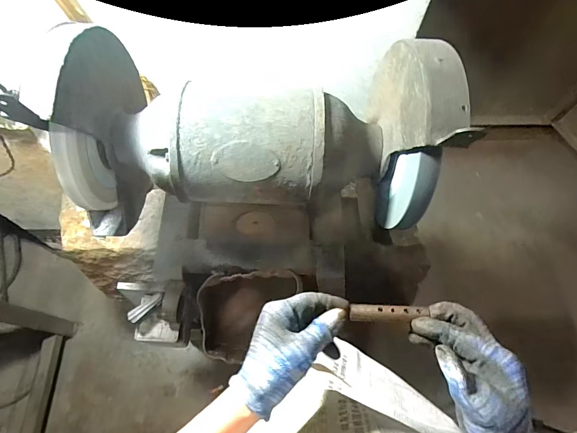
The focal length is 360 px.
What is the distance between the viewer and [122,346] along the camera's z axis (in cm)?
130.1

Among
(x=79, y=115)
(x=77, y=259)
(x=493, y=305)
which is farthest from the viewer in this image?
(x=493, y=305)

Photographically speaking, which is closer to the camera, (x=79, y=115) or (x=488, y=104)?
(x=79, y=115)

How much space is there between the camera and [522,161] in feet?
5.565

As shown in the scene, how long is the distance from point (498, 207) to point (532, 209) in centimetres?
17.3

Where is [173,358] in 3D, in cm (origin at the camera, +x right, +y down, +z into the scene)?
(-41.7, 51.3, 129.9)

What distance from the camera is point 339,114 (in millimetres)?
444

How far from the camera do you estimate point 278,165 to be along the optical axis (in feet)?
1.422

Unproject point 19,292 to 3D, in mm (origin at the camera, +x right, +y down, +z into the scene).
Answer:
(-1070, 302, 1410)

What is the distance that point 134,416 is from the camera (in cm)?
122.5

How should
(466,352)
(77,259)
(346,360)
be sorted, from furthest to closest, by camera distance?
1. (77,259)
2. (346,360)
3. (466,352)

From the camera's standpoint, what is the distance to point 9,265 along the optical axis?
1.443m

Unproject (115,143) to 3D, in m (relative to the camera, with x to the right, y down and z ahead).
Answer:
(-0.236, -0.099, 0.486)

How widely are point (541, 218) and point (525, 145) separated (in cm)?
34.2

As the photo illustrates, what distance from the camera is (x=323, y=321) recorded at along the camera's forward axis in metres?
0.349

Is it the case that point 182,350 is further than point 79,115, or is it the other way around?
point 182,350

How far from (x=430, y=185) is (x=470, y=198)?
1.344 m

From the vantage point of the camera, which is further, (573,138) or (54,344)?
(573,138)

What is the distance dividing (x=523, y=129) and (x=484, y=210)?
1.669 feet

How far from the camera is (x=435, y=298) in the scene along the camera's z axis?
4.822ft

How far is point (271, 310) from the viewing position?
13.59 inches

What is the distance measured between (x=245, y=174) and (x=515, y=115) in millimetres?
1804

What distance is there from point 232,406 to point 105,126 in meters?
0.365
